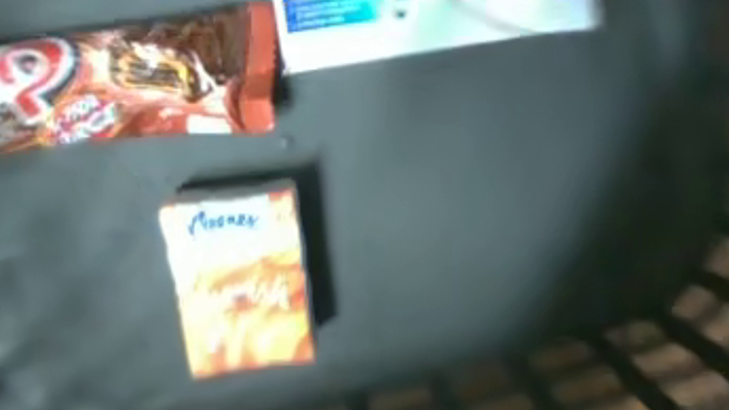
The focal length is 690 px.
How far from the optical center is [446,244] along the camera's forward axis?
1.004ft

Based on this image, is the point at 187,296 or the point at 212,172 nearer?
the point at 187,296

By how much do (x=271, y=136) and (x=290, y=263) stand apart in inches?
2.18

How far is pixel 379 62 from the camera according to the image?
0.29 m

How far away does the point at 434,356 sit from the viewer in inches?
12.31

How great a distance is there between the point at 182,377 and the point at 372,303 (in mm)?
92

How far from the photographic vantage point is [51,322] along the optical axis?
290mm

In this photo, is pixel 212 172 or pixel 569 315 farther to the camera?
pixel 569 315

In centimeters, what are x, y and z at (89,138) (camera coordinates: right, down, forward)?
(-11.0, -2.7, 26.8)

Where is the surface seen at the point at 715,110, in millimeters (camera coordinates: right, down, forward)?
(150, -40, 303)

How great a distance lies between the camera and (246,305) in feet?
0.89

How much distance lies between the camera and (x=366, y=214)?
29.9 cm

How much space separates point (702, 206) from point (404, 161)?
13.6 cm

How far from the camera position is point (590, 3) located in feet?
0.88

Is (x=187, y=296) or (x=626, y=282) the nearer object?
(x=187, y=296)

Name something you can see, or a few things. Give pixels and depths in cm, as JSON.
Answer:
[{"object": "brown snack pack", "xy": [43, 91], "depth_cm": 25.2}, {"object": "small orange box", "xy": [248, 282], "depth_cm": 26.8}]

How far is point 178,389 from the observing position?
0.30 meters

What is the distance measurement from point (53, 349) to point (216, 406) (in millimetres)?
76
